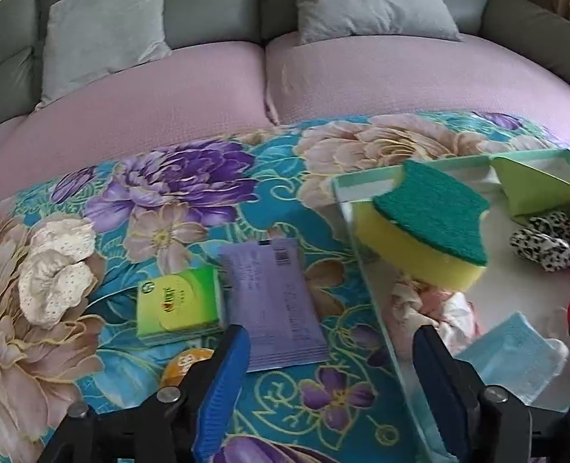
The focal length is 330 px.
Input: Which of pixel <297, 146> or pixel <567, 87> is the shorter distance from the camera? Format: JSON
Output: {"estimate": "pixel <297, 146>"}
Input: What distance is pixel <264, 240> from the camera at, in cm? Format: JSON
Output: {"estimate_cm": 25.8}
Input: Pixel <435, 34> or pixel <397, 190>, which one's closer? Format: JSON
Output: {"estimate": "pixel <397, 190>"}
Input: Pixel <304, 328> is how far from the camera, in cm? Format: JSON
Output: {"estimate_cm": 20.3}
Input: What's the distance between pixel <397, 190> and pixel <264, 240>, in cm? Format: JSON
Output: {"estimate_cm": 11.5}
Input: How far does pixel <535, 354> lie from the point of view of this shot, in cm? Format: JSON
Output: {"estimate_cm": 12.1}
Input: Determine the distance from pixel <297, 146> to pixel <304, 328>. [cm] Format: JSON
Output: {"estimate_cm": 21.5}
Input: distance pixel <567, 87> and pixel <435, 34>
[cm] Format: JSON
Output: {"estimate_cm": 35.3}
